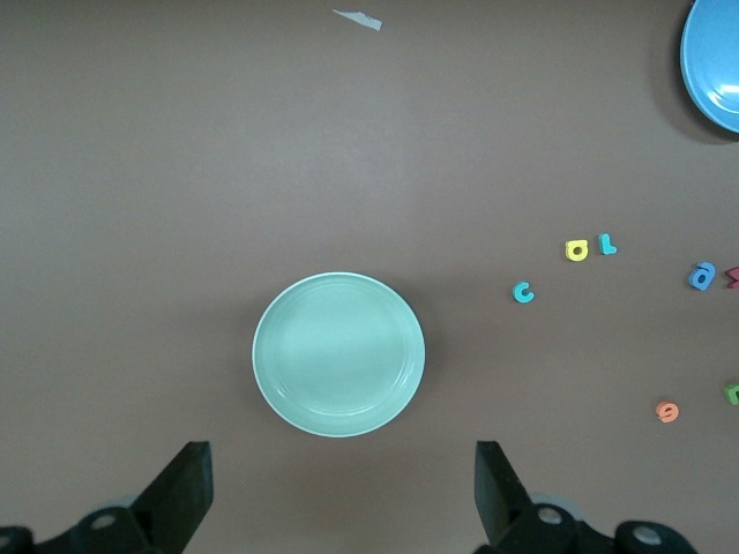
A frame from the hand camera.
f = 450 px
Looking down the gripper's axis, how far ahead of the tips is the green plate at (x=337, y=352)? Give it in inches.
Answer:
14.5 in
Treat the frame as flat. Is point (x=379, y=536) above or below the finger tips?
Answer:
below
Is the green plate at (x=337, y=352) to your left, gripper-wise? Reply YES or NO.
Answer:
YES
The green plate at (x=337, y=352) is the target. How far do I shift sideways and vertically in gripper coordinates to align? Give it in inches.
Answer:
left 1.3 in and down 2.2 in
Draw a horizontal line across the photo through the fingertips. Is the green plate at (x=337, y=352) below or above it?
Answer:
above
